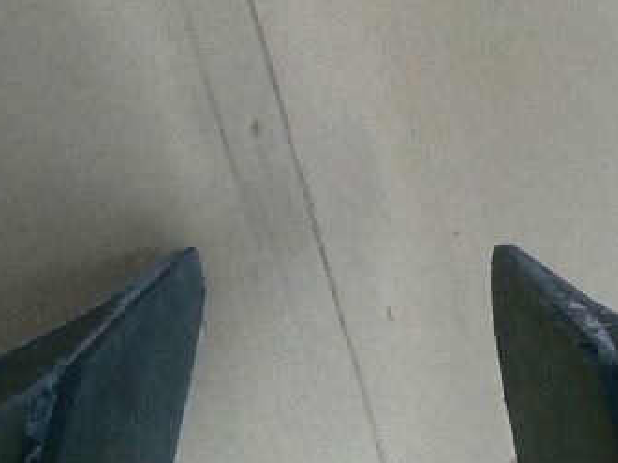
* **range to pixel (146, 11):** 0.139m
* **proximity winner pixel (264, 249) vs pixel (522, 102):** pixel (264, 249)
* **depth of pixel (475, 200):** 0.210m
